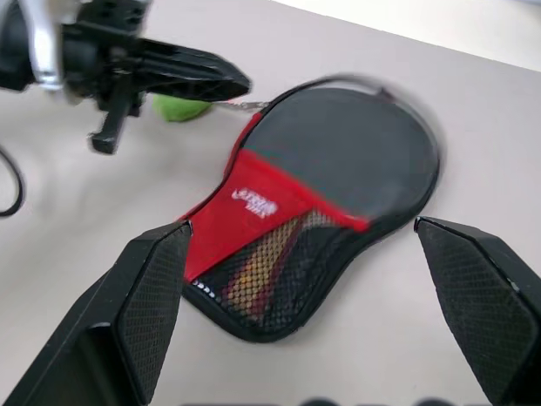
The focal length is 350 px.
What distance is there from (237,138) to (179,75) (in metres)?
0.11

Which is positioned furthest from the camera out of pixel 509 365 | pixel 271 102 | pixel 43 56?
pixel 271 102

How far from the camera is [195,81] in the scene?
0.22 m

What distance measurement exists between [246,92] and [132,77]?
0.248 ft

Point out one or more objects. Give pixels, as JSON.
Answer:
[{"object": "paddle-shaped black fabric case", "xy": [327, 196]}]

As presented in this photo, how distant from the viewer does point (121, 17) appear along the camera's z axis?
0.654 ft

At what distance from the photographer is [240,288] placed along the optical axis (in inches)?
9.71

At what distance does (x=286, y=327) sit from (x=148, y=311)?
17.8cm

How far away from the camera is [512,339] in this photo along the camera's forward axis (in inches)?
2.54

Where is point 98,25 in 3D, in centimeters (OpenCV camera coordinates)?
(-9.7, -10.0, 19.0)

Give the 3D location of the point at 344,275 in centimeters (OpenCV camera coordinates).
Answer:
(5.6, 5.5, 26.1)

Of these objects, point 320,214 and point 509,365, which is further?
point 320,214

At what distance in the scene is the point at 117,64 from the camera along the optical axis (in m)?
0.20

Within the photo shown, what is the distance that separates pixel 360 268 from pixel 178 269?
0.648ft

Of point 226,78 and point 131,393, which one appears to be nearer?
point 131,393

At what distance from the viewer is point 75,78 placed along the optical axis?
0.20 metres

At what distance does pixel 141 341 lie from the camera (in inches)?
2.65

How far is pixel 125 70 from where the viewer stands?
20.9cm
